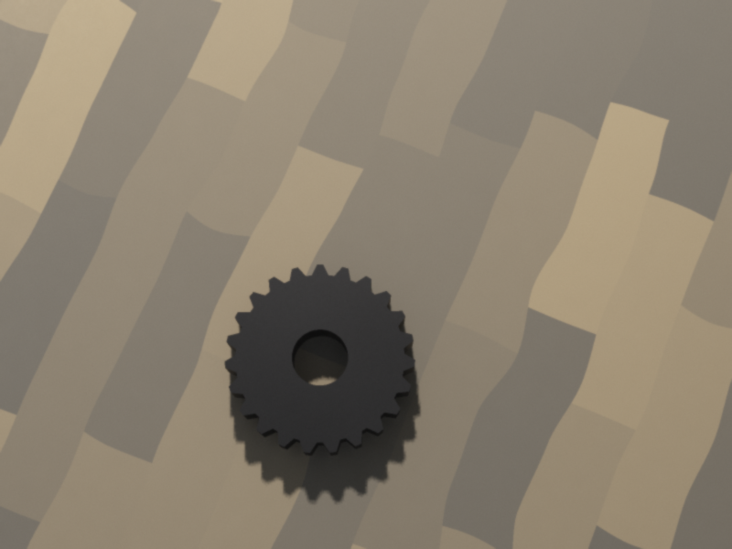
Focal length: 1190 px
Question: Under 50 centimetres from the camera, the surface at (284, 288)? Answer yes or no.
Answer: yes

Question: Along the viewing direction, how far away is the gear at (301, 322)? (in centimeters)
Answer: It's 28.1 centimetres away.

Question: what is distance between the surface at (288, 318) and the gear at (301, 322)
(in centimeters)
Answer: It comes to 0.3 centimetres.

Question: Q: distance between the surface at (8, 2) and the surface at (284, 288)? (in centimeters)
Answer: About 10.7 centimetres, straight-line.

